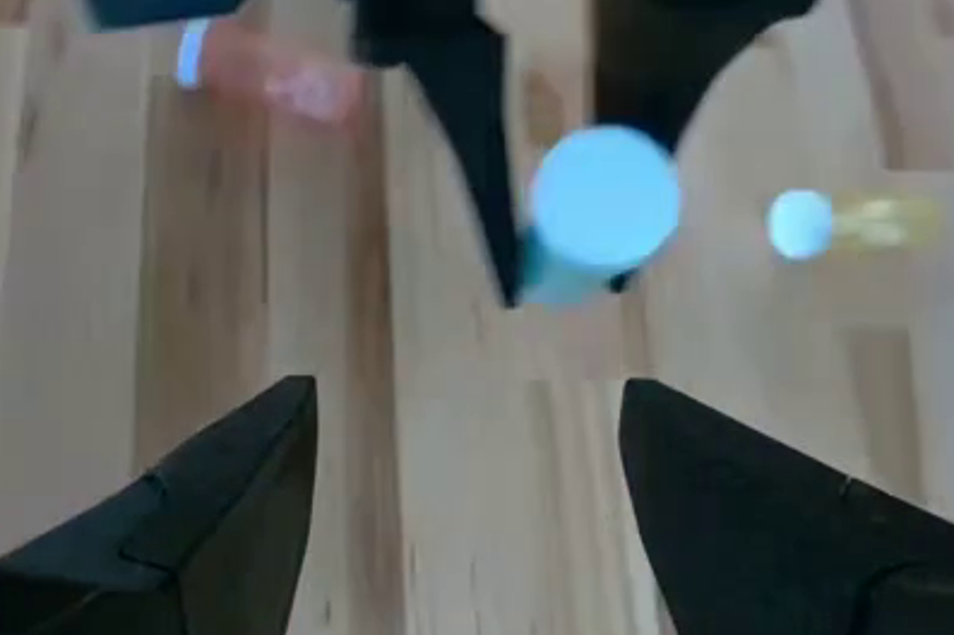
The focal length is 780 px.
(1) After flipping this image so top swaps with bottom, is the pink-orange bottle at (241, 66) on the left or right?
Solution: left
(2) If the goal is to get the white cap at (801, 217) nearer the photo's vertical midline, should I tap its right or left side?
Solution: right
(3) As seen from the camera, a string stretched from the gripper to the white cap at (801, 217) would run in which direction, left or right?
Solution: right
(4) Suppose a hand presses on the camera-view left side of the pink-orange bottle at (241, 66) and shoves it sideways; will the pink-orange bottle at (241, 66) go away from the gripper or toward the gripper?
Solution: toward the gripper
